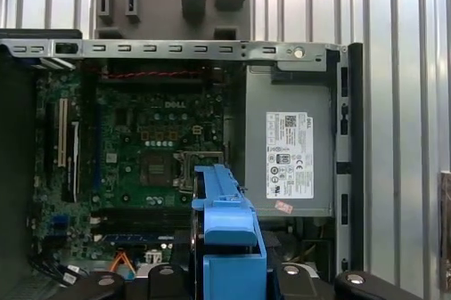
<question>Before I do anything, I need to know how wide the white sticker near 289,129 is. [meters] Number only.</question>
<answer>0.042</answer>
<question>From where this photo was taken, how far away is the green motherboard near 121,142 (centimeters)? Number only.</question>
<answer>45.6</answer>
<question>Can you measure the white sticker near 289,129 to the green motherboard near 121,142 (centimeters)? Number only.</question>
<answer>22.8</answer>
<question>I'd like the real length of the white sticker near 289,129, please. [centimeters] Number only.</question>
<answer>7.7</answer>
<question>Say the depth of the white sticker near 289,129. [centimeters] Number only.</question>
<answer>31.9</answer>
